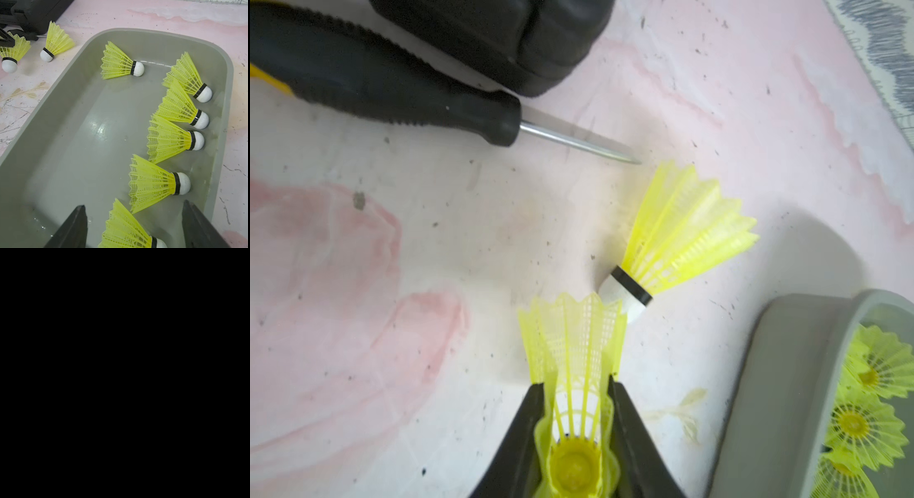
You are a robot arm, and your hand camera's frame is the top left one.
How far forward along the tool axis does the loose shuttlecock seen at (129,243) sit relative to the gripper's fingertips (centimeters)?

Around 3.7 cm to go.

